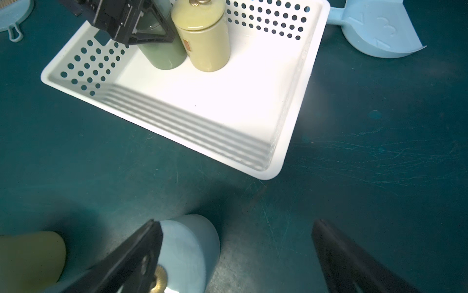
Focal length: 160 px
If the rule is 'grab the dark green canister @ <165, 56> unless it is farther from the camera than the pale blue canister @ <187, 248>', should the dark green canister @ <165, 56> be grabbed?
no

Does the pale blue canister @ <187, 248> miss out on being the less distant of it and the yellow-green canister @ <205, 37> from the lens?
no

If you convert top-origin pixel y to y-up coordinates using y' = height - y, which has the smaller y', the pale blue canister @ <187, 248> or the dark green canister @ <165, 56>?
the pale blue canister

